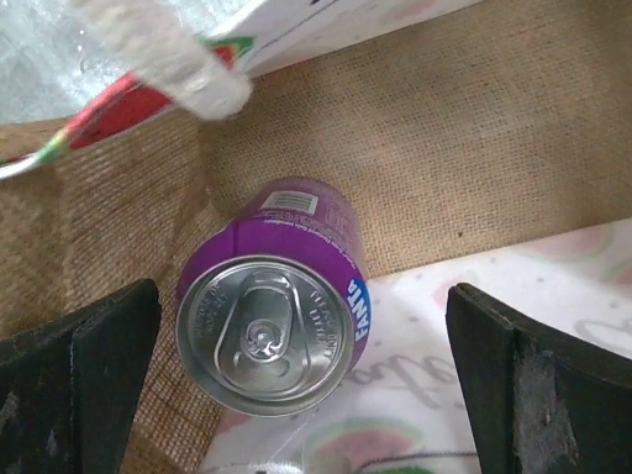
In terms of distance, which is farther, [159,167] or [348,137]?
[348,137]

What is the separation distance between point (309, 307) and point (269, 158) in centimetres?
11.3

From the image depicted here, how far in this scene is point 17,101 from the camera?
245mm

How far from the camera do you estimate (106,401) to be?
111mm

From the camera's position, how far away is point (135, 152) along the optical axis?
165 mm

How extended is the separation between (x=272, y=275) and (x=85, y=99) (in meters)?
0.163

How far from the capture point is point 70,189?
0.418ft

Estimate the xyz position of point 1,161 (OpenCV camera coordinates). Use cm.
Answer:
(-6.2, -1.5, 9.5)

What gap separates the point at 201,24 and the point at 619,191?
0.709 feet

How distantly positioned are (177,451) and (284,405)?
37 millimetres

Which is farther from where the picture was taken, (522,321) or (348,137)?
(348,137)

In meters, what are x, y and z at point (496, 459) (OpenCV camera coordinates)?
(0.041, 0.050, 0.108)

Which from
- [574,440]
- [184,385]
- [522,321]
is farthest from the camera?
[184,385]

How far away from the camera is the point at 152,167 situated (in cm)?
17.8

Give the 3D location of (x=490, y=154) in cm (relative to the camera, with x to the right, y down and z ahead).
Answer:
(8.6, -4.1, 23.8)

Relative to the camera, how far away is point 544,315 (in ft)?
0.650

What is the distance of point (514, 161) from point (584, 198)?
0.127ft

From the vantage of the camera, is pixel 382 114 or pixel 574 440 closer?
pixel 574 440

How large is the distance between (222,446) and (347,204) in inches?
4.64

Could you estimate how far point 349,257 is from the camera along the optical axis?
0.519ft

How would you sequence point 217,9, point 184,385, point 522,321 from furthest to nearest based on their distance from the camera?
point 217,9 → point 184,385 → point 522,321

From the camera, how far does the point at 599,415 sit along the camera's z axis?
0.070 m

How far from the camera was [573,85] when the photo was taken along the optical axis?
0.733ft
